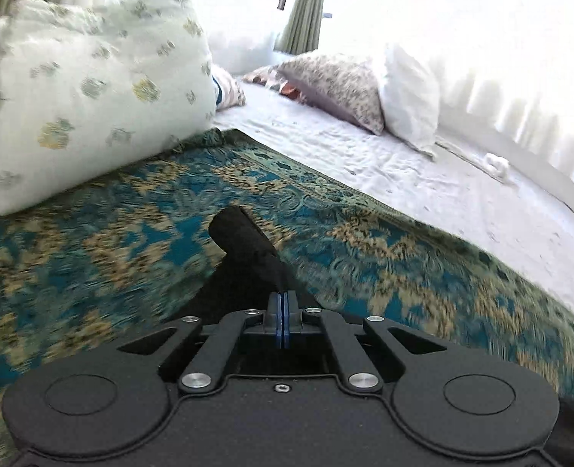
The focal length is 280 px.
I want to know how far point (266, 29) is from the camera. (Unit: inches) 48.7
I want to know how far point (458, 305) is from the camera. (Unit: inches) 12.1
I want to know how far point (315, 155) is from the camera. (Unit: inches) 22.7
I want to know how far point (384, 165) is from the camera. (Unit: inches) 24.3
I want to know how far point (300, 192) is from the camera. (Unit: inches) 17.4
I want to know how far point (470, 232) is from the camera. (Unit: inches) 18.5
